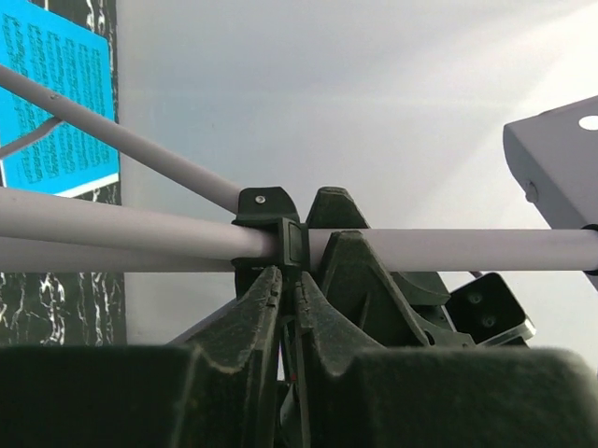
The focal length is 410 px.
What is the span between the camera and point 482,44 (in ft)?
2.506

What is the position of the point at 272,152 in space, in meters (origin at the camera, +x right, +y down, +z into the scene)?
(-0.050, -0.135, 0.764)

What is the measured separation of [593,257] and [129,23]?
78.7cm

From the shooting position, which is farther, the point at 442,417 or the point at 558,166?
the point at 558,166

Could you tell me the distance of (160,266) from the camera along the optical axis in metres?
0.145

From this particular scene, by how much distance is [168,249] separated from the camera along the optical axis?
0.129 metres

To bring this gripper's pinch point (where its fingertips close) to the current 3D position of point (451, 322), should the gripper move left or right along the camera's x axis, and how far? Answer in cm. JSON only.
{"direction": "right", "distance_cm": 10.4}

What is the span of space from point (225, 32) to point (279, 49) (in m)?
0.103

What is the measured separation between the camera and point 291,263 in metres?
0.149

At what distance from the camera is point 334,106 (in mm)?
764

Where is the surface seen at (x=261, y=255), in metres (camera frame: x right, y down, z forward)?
(-0.014, 0.012, 0.149)

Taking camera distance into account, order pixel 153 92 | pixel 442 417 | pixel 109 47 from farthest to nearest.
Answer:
1. pixel 153 92
2. pixel 109 47
3. pixel 442 417

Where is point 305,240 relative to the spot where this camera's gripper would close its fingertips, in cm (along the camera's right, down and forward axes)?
(0.7, -1.3, 1.1)

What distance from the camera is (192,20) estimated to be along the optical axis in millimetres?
730

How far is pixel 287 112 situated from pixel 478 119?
14.47 inches

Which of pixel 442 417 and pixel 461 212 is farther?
pixel 461 212

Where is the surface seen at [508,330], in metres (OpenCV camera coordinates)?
(0.127, 0.065, 0.244)

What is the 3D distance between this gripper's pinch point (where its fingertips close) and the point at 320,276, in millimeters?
18

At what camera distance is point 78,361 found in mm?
33

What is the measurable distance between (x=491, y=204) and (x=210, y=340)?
822 millimetres

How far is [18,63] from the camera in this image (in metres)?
0.407

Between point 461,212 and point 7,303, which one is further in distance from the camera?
point 461,212

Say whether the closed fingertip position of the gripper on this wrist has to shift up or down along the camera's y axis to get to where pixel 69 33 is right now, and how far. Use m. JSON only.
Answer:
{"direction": "up", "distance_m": 0.266}

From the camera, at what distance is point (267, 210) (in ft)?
0.562

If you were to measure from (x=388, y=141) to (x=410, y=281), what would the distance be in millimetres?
593

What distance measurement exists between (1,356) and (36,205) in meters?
0.091

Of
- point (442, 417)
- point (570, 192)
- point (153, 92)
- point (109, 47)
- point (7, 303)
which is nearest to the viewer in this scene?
point (442, 417)
